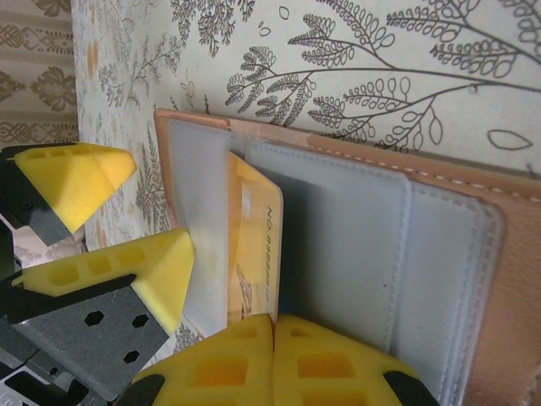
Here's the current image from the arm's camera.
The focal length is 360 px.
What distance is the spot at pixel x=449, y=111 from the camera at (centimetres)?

roughly 6.3 cm

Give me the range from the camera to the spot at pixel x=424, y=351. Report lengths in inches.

roughly 2.8 in

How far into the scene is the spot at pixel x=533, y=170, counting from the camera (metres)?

roughly 0.054 m

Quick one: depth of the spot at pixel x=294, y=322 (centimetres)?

roughly 8.5 cm

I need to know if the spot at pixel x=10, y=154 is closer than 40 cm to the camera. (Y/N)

Y

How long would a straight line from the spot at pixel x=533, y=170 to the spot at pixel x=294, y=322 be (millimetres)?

roughly 57 mm

